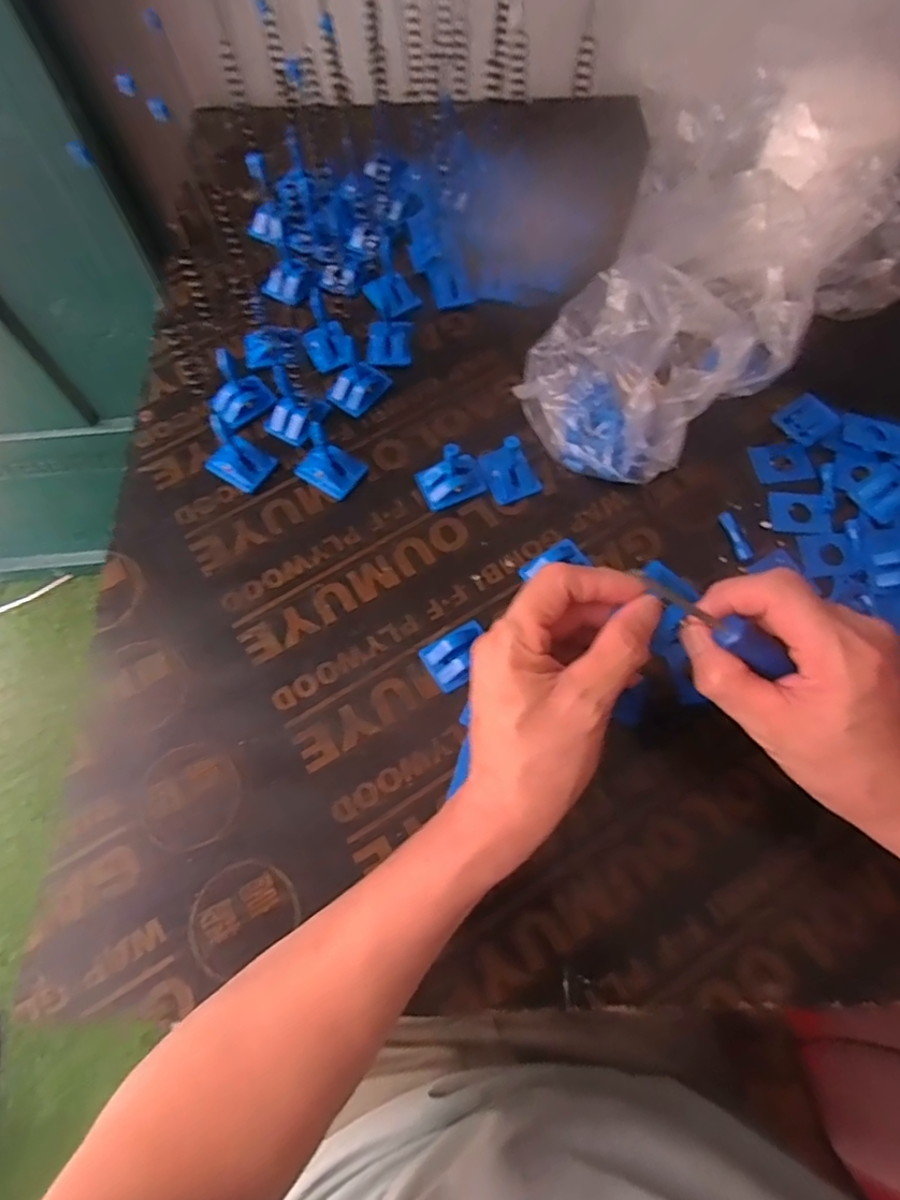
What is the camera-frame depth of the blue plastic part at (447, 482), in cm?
45.5
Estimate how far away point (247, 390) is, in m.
0.46
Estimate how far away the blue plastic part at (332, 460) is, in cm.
45.6
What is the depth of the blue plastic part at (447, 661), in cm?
42.0
